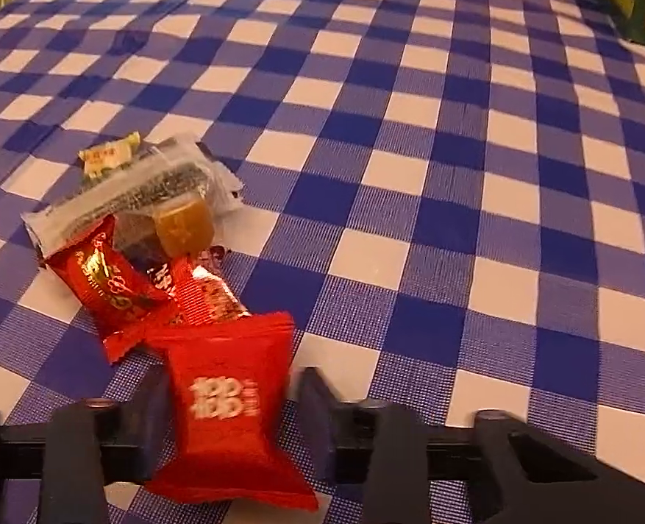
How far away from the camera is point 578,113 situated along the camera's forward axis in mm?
295

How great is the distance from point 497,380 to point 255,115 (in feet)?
0.597

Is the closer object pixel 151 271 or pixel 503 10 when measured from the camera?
pixel 151 271

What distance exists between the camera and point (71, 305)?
0.200 m

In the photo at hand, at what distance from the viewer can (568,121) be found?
28.9 cm

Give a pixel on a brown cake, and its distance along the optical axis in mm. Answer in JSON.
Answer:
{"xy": [185, 228], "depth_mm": 205}

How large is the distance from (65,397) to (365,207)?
14.4cm

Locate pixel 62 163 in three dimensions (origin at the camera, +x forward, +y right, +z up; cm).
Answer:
(25.6, -13.1, 5.0)

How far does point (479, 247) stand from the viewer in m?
0.225

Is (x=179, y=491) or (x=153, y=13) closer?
(x=179, y=491)

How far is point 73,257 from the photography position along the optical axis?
177 mm

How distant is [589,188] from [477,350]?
0.393 feet

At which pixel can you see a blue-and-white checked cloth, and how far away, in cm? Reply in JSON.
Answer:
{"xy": [455, 196], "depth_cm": 24.5}

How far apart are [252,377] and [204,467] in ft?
0.110

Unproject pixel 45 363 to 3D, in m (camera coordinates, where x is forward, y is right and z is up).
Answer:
(0.181, -0.100, -0.038)

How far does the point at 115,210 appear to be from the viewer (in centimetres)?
20.5

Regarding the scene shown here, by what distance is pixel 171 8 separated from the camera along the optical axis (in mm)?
374

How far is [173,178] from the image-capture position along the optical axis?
21.8 centimetres

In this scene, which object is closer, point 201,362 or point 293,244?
point 201,362
